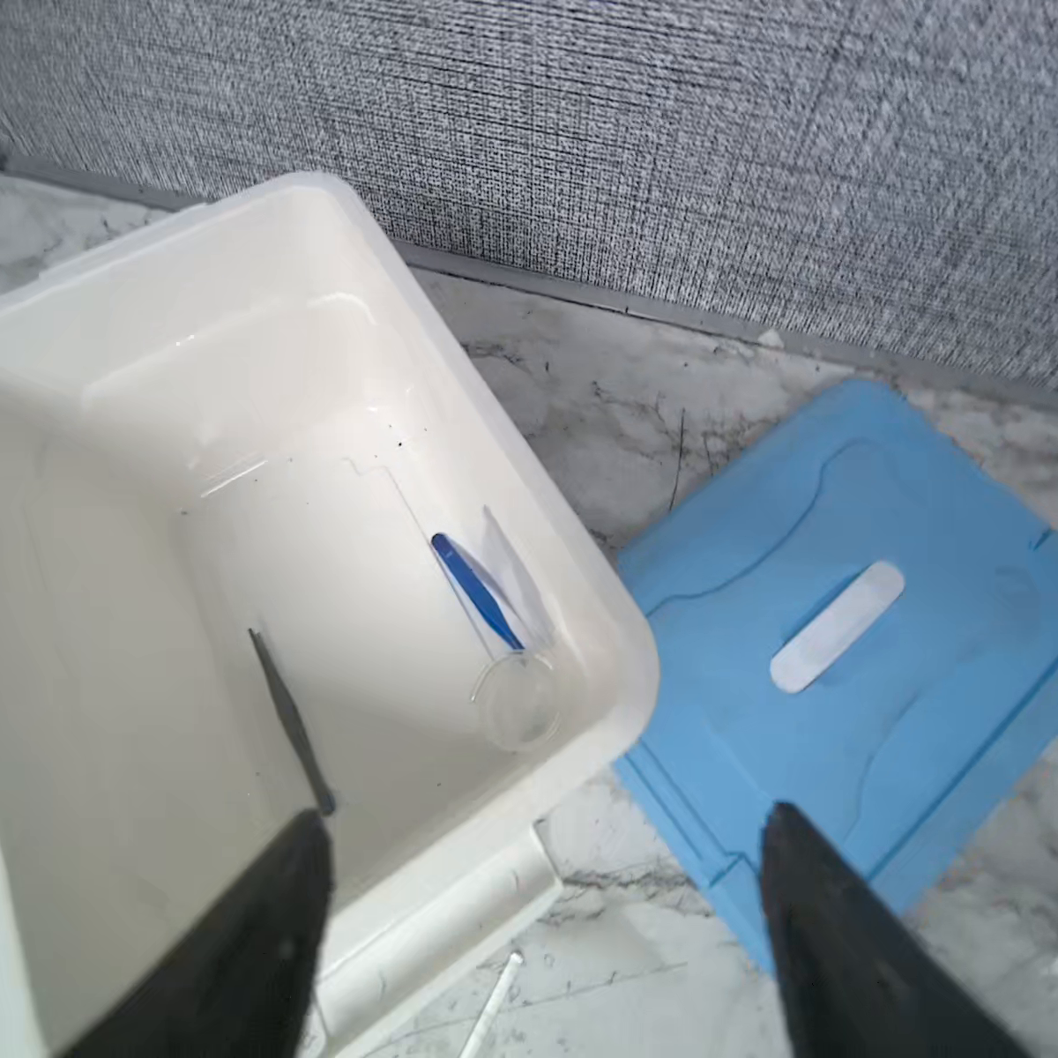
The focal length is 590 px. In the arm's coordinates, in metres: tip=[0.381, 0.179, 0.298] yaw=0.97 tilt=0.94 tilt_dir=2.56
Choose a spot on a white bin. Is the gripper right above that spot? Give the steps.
White bin: pixel (193, 438)
Spot straight below the gripper: (537, 838)
Offset right in the image ~ -0.231 m
Offset up in the image ~ 0.224 m
Image right, in the arm's axes = (cos(yaw), sin(yaw)) = (cos(0.97), sin(0.97)) = (0.565, 0.825)
Image up, in the arm's axes = (-sin(yaw), cos(yaw)) = (-0.825, 0.565)
Move = offset right * image right + offset up * image up = -0.231 * (0.565, 0.825) + 0.224 * (-0.825, 0.565) = (-0.315, -0.064) m
Target = tip + move = (0.381, 0.179) + (-0.315, -0.064) = (0.066, 0.115) m
Distance to move = sqrt((-0.315)**2 + (-0.064)**2) = 0.321 m
Lined up (within 0.02 m)? 0.321 >= 0.02, so no
